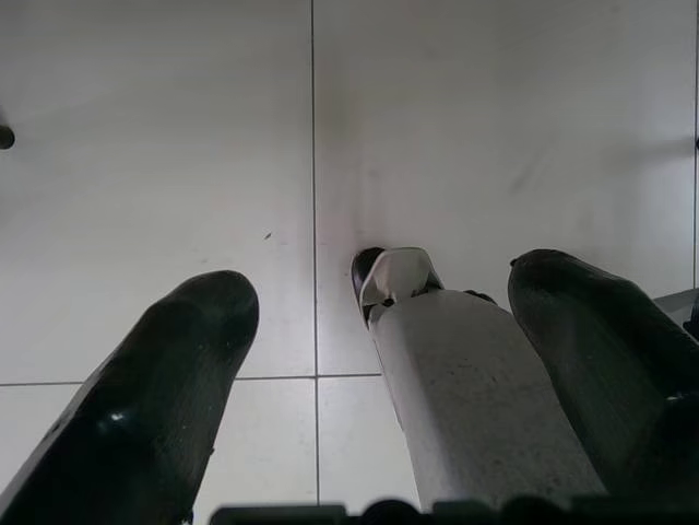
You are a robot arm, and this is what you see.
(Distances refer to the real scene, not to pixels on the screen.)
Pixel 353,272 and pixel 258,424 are 10 inches apart.
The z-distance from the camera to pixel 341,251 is 24 inches.
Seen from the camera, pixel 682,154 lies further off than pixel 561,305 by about 23 inches.
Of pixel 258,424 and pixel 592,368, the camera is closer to pixel 592,368.
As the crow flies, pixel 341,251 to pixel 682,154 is 21 inches.
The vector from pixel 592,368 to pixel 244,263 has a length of 22 inches.
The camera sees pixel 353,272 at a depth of 24 inches.
